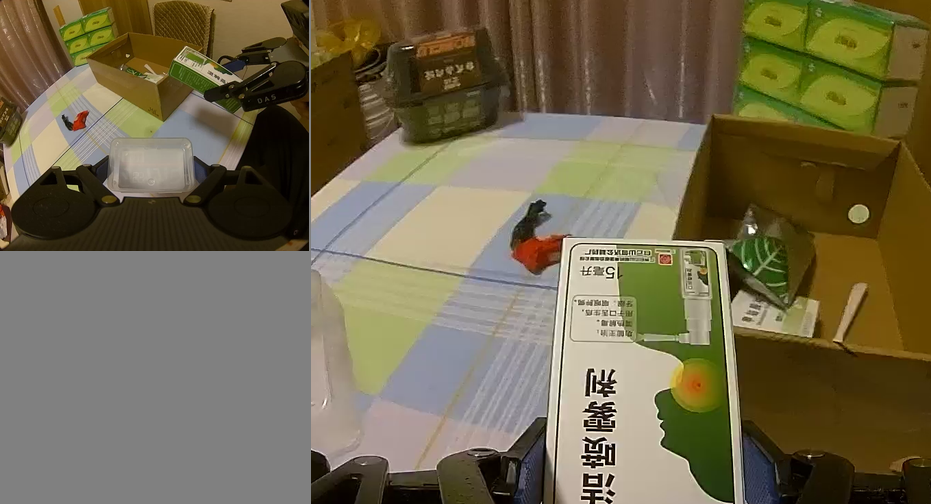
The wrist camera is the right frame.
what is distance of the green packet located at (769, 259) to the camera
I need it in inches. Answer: ~16.6 inches
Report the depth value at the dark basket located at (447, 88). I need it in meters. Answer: ~0.759 meters
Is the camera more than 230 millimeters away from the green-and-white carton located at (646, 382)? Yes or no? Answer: no
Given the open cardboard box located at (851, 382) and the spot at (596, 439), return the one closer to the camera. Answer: the spot at (596, 439)
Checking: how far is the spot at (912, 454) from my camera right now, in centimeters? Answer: ~27.3 centimeters
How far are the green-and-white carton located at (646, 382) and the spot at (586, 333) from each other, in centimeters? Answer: ~2.1 centimeters
